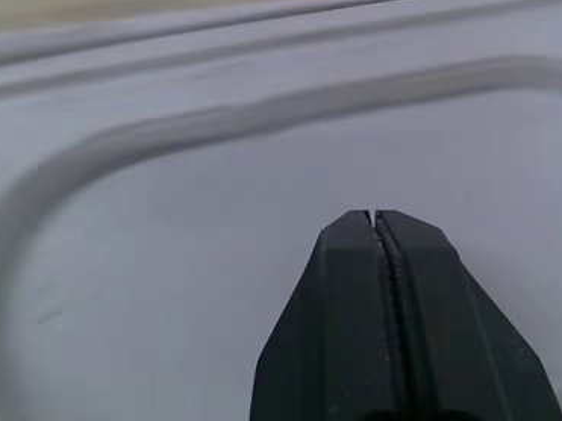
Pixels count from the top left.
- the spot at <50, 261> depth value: 10.2 centimetres.
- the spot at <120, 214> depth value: 10.5 centimetres.
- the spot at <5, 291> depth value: 9.9 centimetres.
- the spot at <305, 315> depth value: 7.1 centimetres.
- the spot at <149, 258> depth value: 10.3 centimetres.
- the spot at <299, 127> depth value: 11.2 centimetres.
